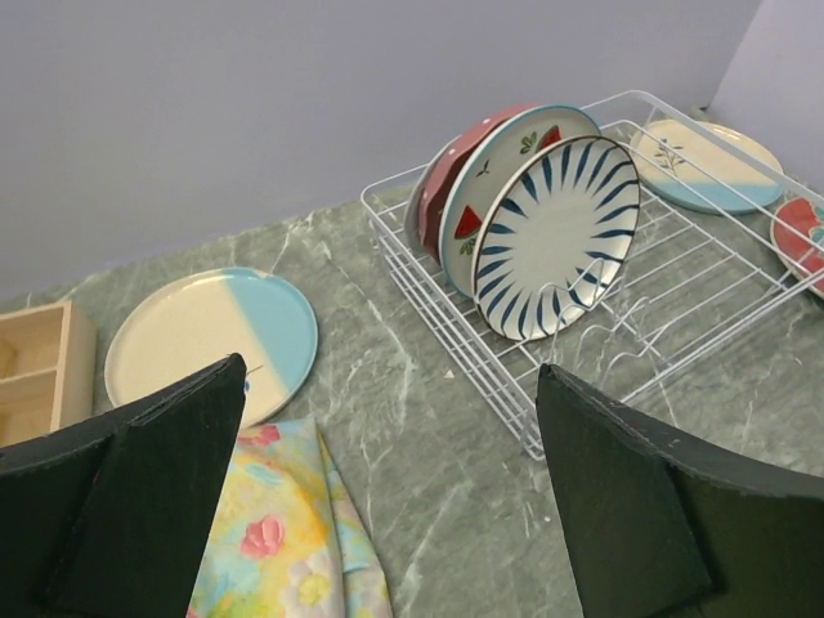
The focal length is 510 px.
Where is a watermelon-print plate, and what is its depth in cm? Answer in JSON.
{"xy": [538, 128], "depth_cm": 45.1}
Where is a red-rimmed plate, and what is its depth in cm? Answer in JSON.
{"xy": [800, 215], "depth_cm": 62.9}
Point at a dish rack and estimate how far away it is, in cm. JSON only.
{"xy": [697, 271], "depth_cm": 59.4}
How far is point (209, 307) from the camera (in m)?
0.55
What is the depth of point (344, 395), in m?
0.49
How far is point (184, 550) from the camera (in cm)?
11.1
